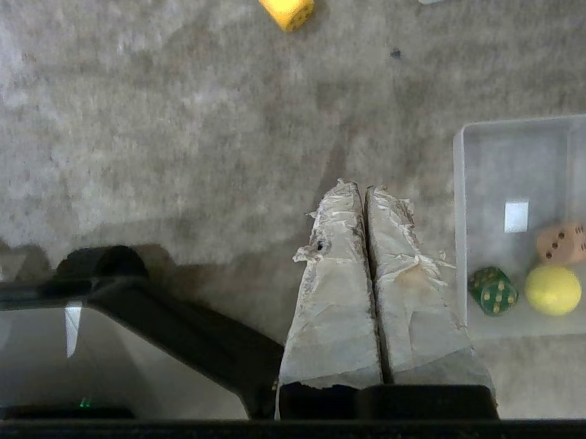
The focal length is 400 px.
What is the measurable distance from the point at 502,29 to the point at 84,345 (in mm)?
580

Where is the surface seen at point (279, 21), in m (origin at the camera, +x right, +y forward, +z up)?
(-0.016, 0.482, 0.243)

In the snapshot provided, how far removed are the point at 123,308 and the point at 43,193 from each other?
358 millimetres

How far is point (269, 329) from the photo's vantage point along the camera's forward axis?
59.5 centimetres

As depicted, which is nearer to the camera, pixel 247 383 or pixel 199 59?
pixel 247 383

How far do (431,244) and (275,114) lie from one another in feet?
0.93

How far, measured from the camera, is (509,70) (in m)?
0.48

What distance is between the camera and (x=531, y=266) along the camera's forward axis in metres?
0.52

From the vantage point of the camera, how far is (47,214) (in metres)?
0.61

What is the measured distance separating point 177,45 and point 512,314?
57.8 cm

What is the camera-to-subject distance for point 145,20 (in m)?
0.54

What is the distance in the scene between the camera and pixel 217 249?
0.58 metres

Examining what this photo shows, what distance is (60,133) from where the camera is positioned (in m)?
0.59

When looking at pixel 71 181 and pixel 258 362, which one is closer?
pixel 258 362

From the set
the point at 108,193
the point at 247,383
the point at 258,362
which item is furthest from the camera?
the point at 108,193

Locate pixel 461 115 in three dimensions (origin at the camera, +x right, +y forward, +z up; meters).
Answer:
(0.223, 0.503, 0.138)

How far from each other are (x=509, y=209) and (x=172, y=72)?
497mm

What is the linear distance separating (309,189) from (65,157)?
0.36m

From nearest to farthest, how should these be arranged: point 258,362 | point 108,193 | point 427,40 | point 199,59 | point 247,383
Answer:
point 247,383 → point 258,362 → point 427,40 → point 199,59 → point 108,193

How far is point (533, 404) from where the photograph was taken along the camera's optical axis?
1.822ft

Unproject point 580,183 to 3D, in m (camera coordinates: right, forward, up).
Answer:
(0.376, 0.479, 0.048)

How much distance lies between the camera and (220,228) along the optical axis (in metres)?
0.58
